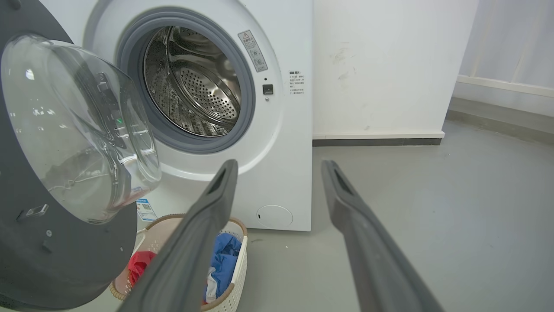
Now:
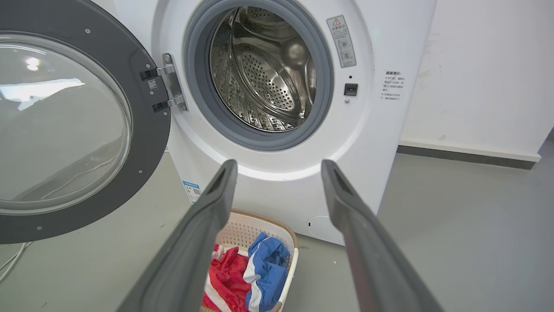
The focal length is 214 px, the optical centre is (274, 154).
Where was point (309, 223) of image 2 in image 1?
[259, 215]
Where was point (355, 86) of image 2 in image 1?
[270, 86]
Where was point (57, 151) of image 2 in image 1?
out of view
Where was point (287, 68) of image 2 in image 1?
[224, 80]
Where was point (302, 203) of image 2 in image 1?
[248, 196]
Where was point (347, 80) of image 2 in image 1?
[264, 82]
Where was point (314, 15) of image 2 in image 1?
[227, 31]
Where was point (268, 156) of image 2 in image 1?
[210, 157]
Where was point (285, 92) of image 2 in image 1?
[227, 102]
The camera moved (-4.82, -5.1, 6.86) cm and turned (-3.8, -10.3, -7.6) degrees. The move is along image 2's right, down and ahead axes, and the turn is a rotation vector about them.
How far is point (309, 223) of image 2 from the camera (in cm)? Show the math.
Match in image 1: (259, 215)
Lens distortion: small
With the camera's turn undone = (259, 215) rotated by (3.8, 10.3, 7.6) degrees = (291, 200)
Parallax in y = 200 - 223 = -23 px
Pixels from centre = 200 - 154 = 46 px
Depth = (focal length * move down - pixels from centre * move ahead) / parallax = (214 * (-5.1) - 46 * 6.86) / (-23) = (-1091.4 - 315.56) / (-23) = -1406.96 / (-23) = 61.2 cm
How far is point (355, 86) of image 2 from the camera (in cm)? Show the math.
Match in image 1: (270, 86)
Lens distortion: small
With the camera's turn undone = (270, 86) rotated by (3.8, 10.3, 7.6) degrees = (320, 71)
Parallax in x = 320 - 355 = -35 px
Pixels from centre = 320 - 274 = 46 px
Depth = (focal length * move right - pixels from centre * move ahead) / parallax = (214 * (-4.82) - 46 * 6.86) / (-35) = (-1031.48 - 315.56) / (-35) = -1347.04 / (-35) = 38.5 cm
